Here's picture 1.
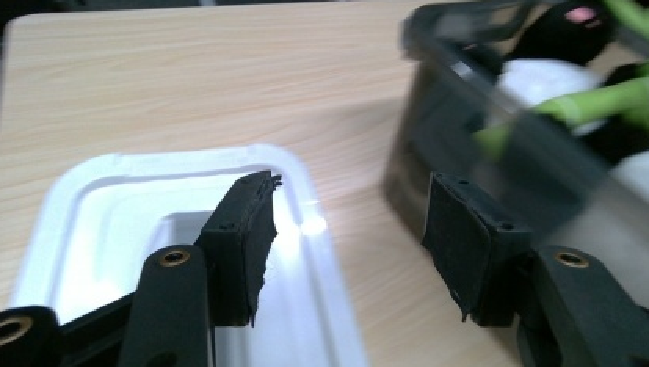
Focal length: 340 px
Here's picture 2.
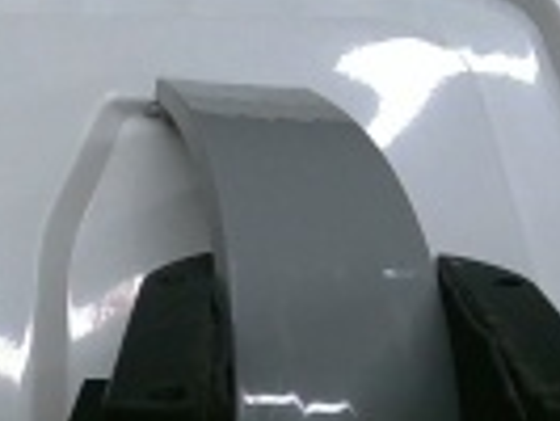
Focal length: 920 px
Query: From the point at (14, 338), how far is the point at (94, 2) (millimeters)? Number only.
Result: 72
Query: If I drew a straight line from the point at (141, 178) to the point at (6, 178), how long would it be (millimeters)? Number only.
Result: 22
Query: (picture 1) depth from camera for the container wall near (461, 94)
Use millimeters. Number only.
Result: 167
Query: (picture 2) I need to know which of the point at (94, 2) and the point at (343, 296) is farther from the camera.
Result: point at (94, 2)
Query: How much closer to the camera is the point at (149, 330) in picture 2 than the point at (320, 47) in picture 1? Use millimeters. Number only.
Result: 304
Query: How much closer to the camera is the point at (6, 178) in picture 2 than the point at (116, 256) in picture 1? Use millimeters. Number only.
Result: 49
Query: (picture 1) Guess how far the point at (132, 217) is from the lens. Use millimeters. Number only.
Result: 219
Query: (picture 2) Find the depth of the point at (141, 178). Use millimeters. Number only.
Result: 155
